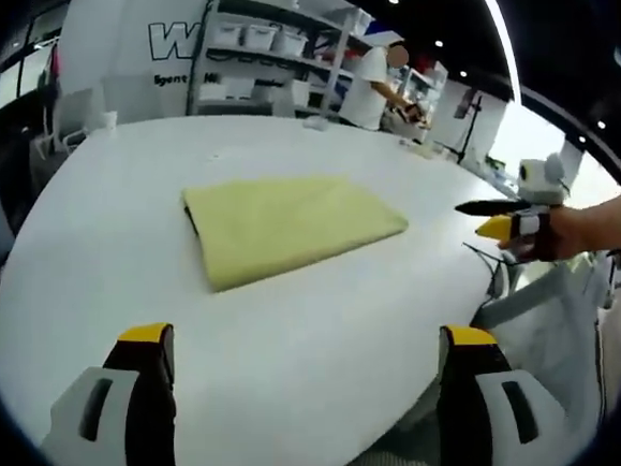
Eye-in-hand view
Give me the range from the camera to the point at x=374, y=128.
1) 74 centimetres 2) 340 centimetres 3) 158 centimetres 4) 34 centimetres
3
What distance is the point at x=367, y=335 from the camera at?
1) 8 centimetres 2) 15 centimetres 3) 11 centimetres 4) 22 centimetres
4
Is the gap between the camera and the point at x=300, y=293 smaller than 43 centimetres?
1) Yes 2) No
1
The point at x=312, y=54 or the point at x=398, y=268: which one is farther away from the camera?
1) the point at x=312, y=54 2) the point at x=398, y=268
1
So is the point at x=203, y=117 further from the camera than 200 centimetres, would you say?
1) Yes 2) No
2
